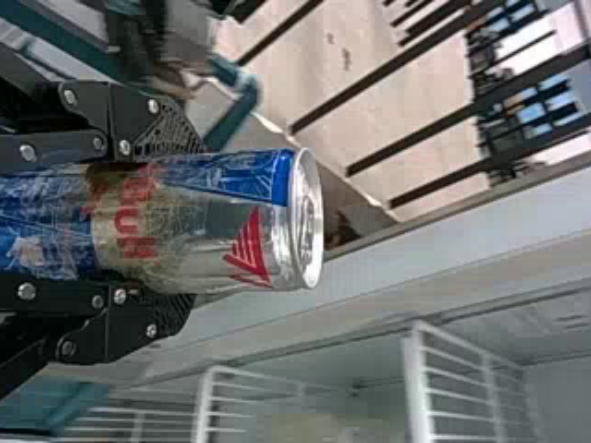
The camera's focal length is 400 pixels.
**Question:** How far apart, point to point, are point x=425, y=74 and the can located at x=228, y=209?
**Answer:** 297.7 cm

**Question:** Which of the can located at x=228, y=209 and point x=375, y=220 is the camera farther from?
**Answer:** point x=375, y=220

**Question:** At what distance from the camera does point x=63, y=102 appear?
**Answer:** 11.7 cm

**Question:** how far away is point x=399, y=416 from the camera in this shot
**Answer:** 63.2 cm

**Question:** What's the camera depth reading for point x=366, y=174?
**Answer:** 155.1 cm

